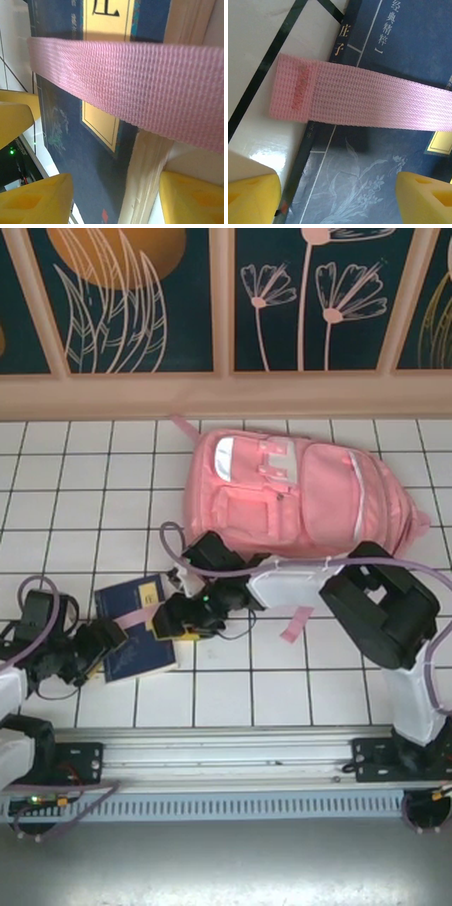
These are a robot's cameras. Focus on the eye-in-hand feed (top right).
(1) Looking at the gripper, is the blue book at (408, 56) off to its left or its right? Format: JSON
Solution: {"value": "right"}
(2) Advance the TCP 10 millimeters along its approach direction: would it remain short of the blue book at (408, 56)? Format: JSON
Solution: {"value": true}
(3) In the left-right direction, how far is the pink strap at (371, 100) from the fingers? [millimeters] A rough figure will do. Format: JSON Count right as positive.
Solution: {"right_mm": 16}
(4) how far ahead along the gripper direction is the pink strap at (371, 100)
[millimeters] A rough figure will do. Format: JSON
Solution: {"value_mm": 11}
